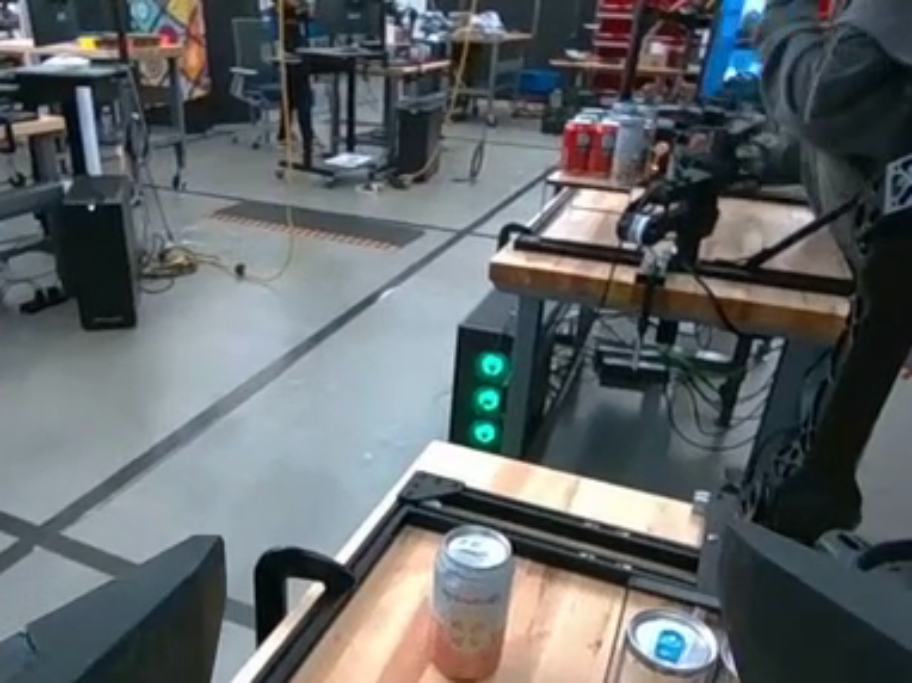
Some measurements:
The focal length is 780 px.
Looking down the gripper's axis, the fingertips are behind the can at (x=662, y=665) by 278 millimetres.
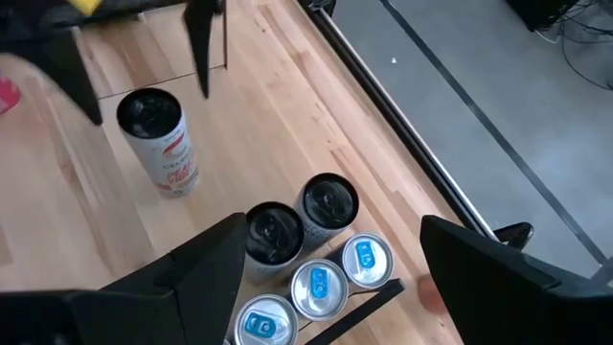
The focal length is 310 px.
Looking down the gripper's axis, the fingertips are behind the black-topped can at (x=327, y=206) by 159 millimetres.
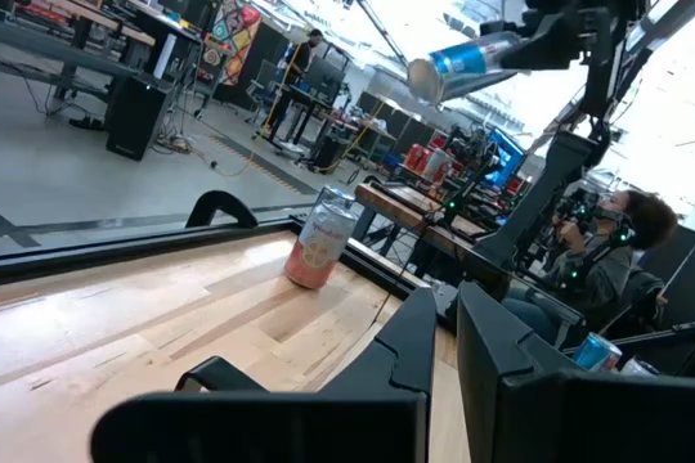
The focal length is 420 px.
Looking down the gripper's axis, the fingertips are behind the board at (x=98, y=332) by 195 millimetres.
